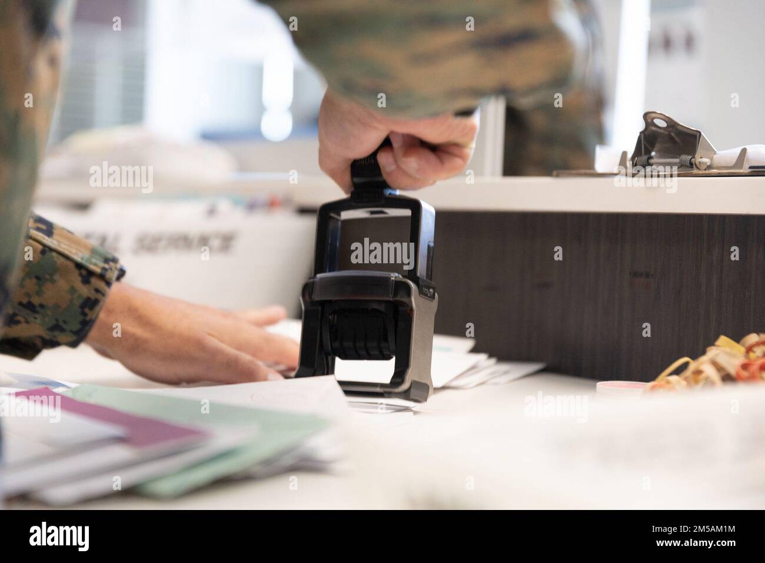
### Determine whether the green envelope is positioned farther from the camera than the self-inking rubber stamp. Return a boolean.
False

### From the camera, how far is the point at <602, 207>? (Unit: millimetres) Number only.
921

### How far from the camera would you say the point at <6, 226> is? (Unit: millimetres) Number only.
433

